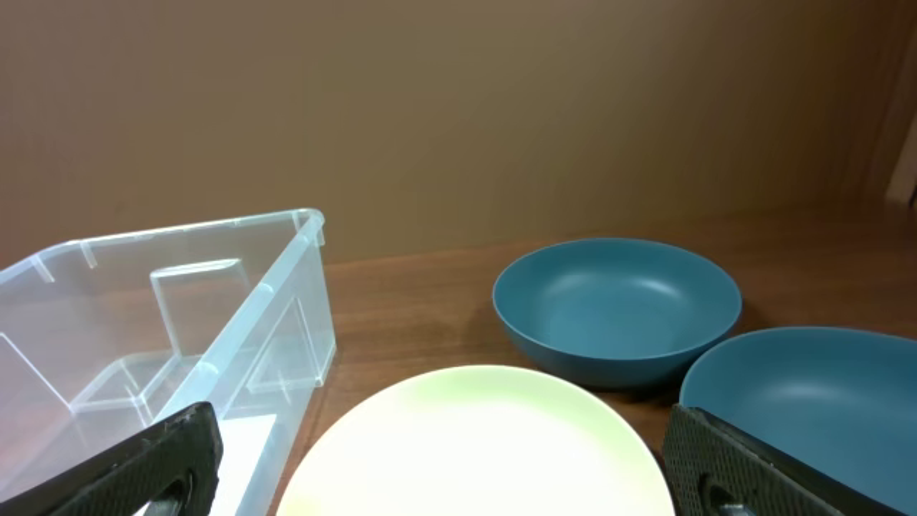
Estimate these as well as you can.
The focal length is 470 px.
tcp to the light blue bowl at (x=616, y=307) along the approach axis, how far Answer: About 31.5 cm.
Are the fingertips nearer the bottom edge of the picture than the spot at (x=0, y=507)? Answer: No.
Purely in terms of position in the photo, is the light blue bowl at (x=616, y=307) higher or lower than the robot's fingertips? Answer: Higher.
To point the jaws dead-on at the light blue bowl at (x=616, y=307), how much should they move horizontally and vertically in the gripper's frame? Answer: Right 15.4 cm and down 15.8 cm.
